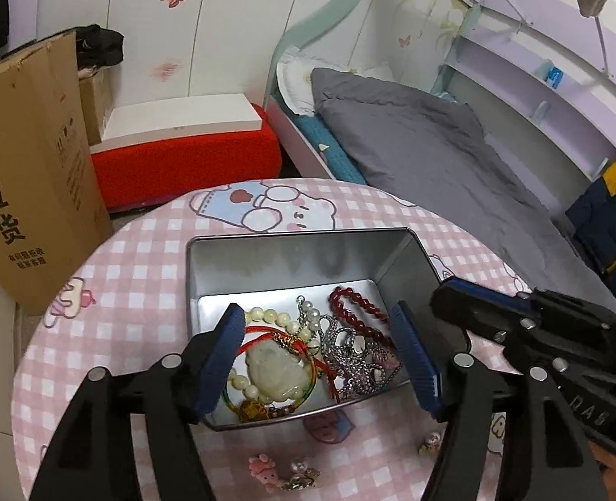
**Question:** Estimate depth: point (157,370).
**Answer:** 7.0 cm from the camera.

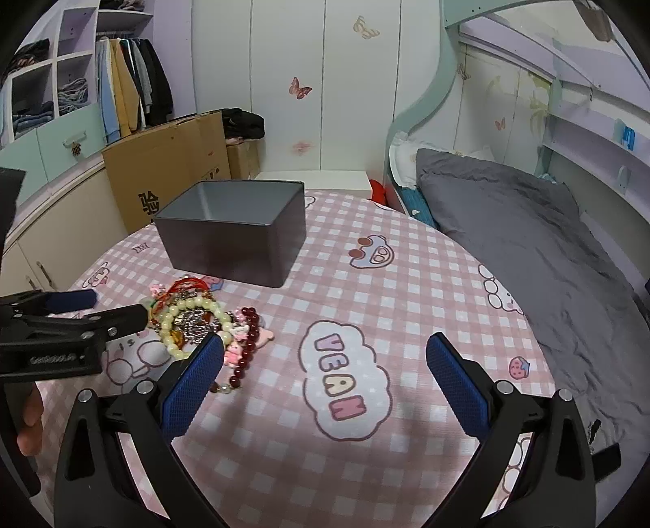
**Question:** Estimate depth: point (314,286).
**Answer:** 23.2 cm from the camera.

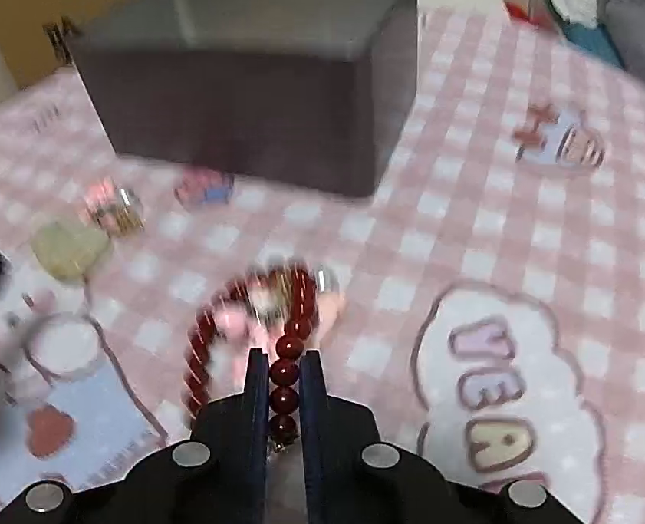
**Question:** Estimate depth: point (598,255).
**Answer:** 16.4 cm from the camera.

